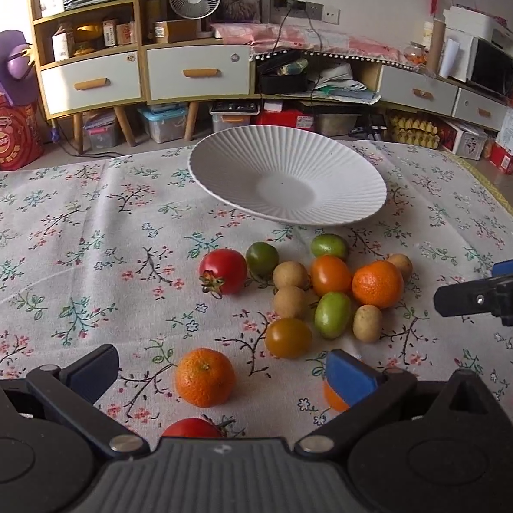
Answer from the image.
Pushing the red tomato at (x=223, y=267) in a straight line until it touches the mandarin at (x=378, y=282): which way does the red tomato at (x=223, y=267) travel in the camera's view, right or left?
right

Suppose the red tomato at (x=223, y=267) is dragged straight away from the orange oval tomato at (x=332, y=274). Which way does it move in the camera's view, left or right?
left

If arms enter from the left and right edges of the photo and the nearer arm always does the grasp, should the left arm take the red bucket at (x=11, y=129)?
yes

If the camera rolled a full turn around its lens axis, which side of the image would the red bucket at (x=11, y=129) be on, right or left?
left

